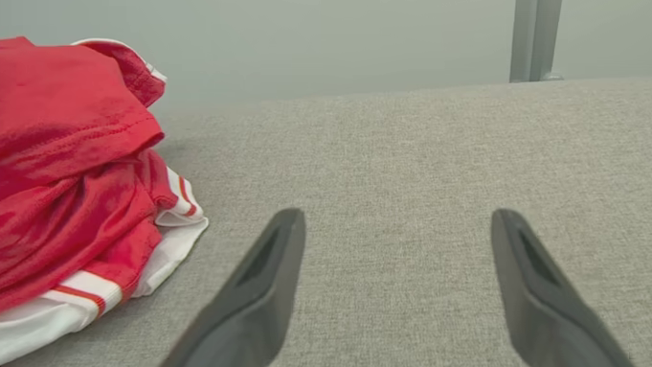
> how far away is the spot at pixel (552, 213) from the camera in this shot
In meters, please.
0.241 m
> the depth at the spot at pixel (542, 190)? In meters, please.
0.257 m
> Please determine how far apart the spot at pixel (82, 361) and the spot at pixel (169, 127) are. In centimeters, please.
23.9 cm
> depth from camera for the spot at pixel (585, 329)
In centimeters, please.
6.8 cm
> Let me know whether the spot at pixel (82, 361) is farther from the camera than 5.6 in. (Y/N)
Y
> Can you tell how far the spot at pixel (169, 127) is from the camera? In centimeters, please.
41.9 cm
